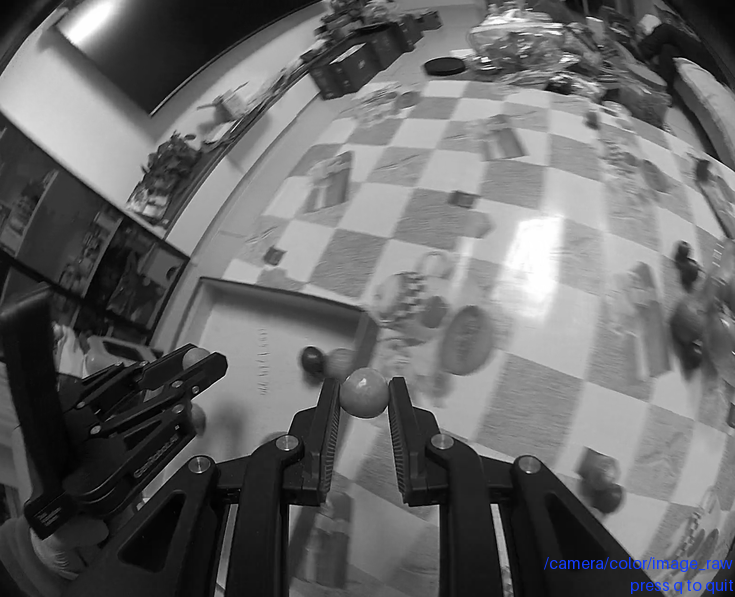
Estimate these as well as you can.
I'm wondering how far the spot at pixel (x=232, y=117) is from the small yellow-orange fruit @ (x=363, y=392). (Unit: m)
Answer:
~1.850m
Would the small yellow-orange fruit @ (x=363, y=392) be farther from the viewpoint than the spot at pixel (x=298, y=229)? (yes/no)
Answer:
No
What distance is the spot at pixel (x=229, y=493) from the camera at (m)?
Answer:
~0.060m
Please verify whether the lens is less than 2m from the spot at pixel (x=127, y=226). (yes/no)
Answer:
Yes
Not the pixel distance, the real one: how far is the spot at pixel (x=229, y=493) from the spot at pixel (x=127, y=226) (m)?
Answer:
~1.513m
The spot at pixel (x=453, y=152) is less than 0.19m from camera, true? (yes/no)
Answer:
No
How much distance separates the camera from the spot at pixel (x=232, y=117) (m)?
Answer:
~1.350m
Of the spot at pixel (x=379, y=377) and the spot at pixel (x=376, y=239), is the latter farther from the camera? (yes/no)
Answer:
Yes
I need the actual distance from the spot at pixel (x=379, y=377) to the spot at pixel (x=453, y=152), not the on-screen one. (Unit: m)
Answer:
~0.272m
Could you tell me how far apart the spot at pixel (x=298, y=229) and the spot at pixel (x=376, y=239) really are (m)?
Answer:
~0.098m
